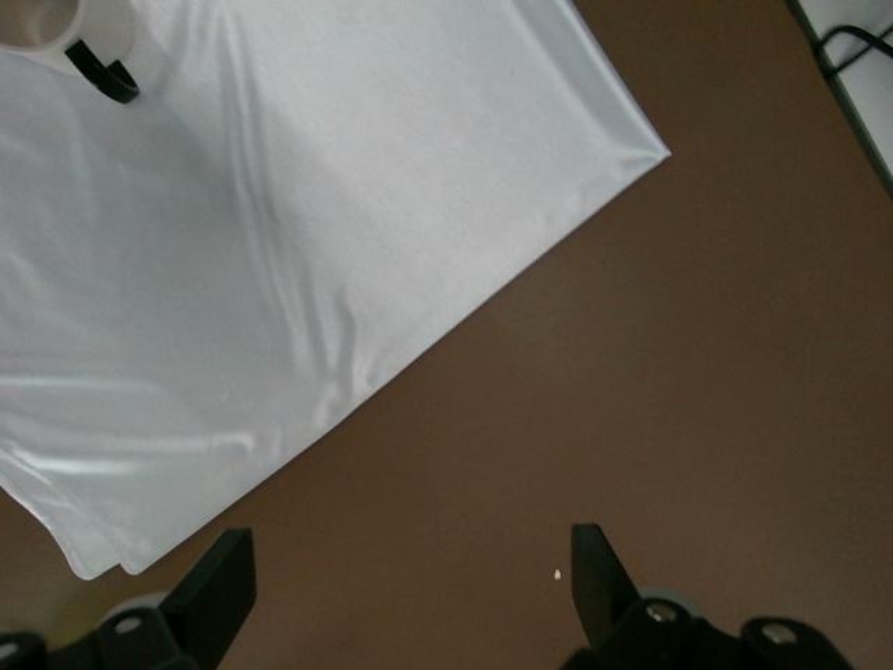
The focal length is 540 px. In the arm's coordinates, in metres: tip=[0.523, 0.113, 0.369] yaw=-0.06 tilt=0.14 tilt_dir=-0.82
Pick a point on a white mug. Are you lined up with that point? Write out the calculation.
White mug: pixel (73, 35)
Going straight down, the gripper lands at: (397, 320)
Offset right in the image: about -0.213 m
Offset up in the image: about 0.220 m
Image right, in the arm's axes = (cos(yaw), sin(yaw)) = (cos(-0.06), sin(-0.06)) = (0.998, -0.060)
Image up, in the arm's axes = (-sin(yaw), cos(yaw)) = (0.060, 0.998)
Move = offset right * image right + offset up * image up = -0.213 * (0.998, -0.060) + 0.220 * (0.060, 0.998) = (-0.199, 0.232) m
Target = tip + move = (0.523, 0.113) + (-0.199, 0.232) = (0.324, 0.345) m
Distance to move = sqrt((-0.199)^2 + 0.232^2) = 0.306 m
Lined up (within 0.02 m)? 0.306 >= 0.02, so no
